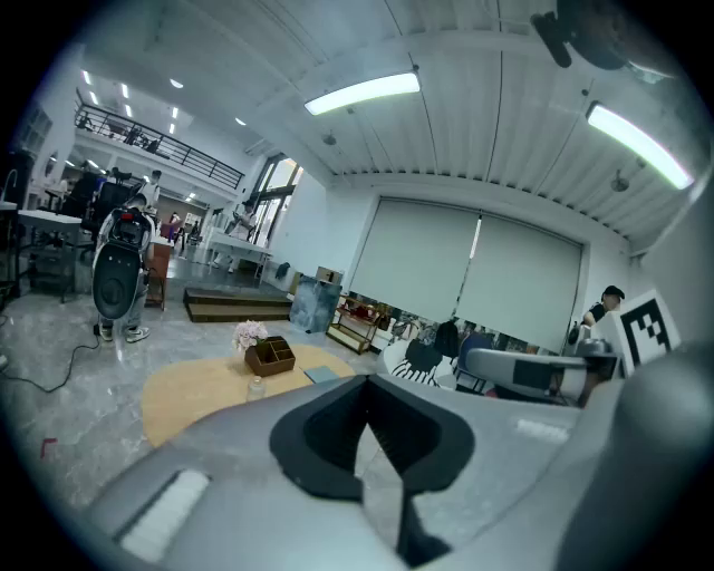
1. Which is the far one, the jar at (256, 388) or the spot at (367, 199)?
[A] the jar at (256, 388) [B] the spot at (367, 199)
B
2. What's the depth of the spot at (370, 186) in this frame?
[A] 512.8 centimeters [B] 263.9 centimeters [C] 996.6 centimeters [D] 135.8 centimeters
B
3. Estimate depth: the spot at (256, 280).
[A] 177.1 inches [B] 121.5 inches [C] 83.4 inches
B
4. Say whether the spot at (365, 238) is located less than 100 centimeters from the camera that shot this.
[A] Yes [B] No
B
